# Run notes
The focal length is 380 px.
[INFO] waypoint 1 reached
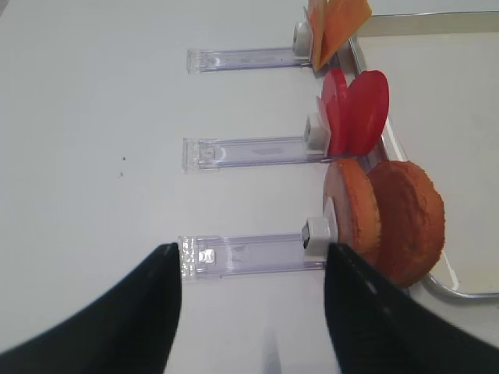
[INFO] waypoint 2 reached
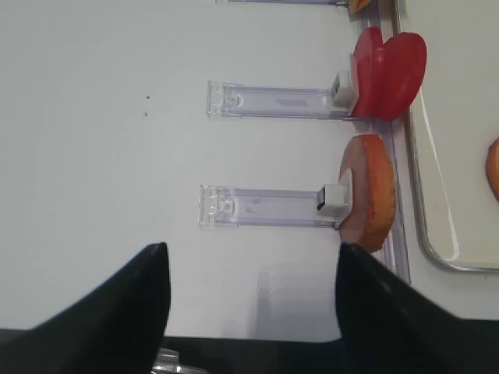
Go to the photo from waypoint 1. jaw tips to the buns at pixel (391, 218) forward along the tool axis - 14 centimeters
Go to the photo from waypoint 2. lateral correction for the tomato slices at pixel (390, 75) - right
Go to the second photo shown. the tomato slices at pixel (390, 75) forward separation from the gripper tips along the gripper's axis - 25 centimeters
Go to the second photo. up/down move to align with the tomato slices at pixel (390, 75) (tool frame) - 2 centimeters up
